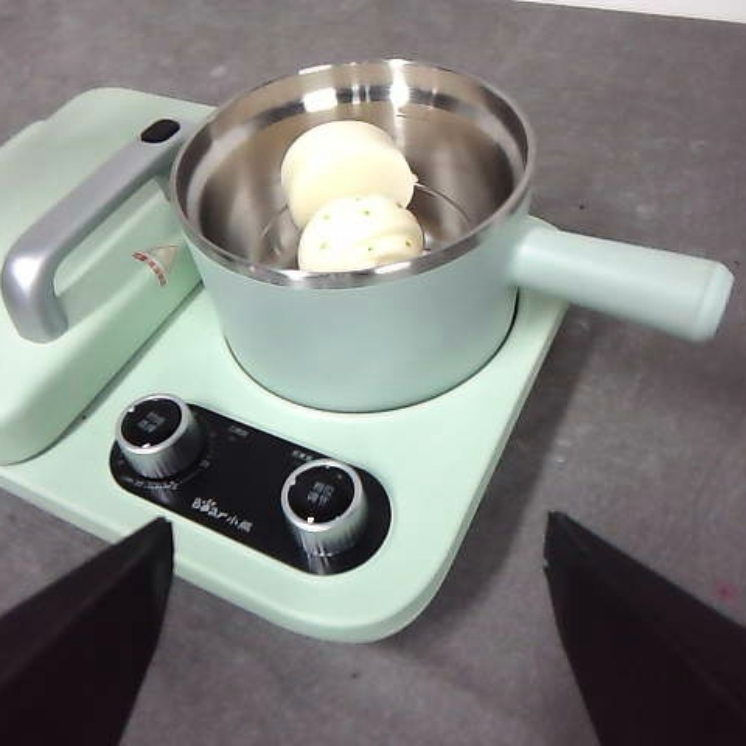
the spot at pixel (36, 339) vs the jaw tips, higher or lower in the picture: higher
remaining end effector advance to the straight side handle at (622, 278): 16 cm
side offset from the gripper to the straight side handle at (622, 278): 10 cm right
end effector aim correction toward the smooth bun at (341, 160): 1 cm left / 4 cm up
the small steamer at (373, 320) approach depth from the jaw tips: 16 cm
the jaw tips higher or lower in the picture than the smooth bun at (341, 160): lower
